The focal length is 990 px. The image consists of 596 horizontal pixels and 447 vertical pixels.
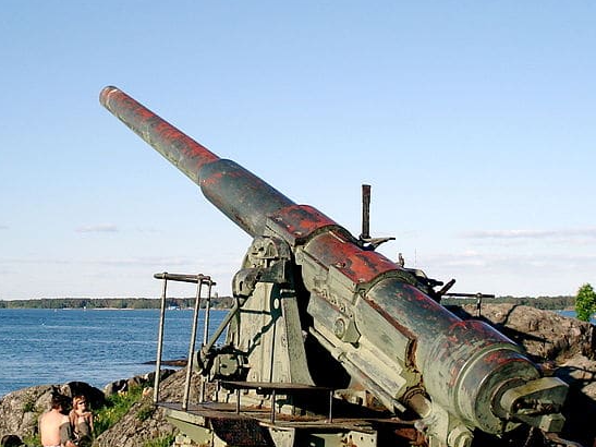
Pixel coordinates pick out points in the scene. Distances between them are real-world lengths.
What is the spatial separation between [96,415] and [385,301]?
10026mm

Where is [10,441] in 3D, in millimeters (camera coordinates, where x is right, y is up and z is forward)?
(-4892, -3697, 16608)

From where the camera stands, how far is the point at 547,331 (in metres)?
16.1

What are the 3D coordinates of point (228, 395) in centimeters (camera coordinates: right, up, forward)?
(-79, -193, 1108)

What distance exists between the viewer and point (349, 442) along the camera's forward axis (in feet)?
32.5

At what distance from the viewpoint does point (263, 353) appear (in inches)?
413

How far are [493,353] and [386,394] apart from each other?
4.62 feet

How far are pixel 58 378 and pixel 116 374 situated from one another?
4255 millimetres

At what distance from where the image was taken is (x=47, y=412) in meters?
17.2

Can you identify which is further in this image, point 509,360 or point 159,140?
point 159,140

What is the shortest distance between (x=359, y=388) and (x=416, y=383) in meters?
1.87

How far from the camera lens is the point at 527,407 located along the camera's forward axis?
7488 mm

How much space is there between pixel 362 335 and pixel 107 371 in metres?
47.8

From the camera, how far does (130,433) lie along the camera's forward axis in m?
15.0

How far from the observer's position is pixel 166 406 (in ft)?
35.8

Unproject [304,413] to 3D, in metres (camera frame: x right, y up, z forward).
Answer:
(0.07, -1.97, 10.21)

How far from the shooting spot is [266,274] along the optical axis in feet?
32.8

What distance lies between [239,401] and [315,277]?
163cm

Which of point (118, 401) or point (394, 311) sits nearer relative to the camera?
point (394, 311)

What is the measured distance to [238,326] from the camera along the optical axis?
11.0 metres

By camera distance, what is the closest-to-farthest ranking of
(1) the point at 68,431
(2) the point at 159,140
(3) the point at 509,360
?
(3) the point at 509,360
(2) the point at 159,140
(1) the point at 68,431

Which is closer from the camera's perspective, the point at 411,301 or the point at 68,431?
the point at 411,301

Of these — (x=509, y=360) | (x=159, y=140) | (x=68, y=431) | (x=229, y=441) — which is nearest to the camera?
(x=509, y=360)
